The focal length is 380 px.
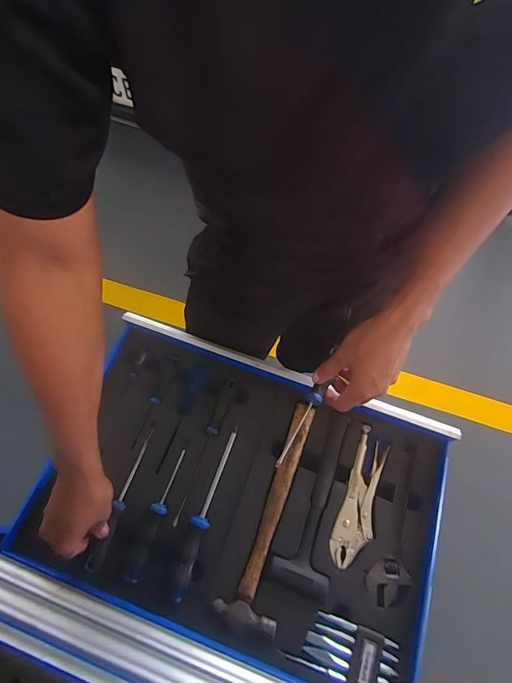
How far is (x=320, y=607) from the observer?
537 millimetres

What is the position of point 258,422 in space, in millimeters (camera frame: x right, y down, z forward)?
(5, 136, 635)

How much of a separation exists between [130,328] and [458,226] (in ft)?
1.72

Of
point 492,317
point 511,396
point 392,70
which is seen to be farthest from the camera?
point 492,317

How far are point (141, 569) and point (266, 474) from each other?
0.22 metres

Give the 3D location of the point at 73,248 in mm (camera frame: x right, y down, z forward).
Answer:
(-154, -78, 317)

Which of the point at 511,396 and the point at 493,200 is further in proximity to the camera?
the point at 511,396

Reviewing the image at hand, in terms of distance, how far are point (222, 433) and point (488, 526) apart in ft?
6.16

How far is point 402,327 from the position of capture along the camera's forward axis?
416 mm

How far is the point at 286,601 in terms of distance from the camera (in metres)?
0.54

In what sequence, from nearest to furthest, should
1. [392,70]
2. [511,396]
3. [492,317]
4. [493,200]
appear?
1. [392,70]
2. [493,200]
3. [511,396]
4. [492,317]

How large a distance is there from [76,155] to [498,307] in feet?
5.99

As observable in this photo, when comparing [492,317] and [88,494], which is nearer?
[88,494]

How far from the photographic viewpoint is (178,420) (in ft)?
2.06

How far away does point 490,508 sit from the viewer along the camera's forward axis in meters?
1.88

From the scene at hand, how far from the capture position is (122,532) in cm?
55.3

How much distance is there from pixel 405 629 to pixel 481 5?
0.67 metres

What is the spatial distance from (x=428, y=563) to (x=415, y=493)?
3.81 inches

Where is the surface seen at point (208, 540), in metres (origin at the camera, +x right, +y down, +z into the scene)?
(-0.071, 0.297, 0.561)

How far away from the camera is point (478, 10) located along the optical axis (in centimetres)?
19.8

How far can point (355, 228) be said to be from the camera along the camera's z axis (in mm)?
378

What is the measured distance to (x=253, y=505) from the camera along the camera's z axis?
584 mm
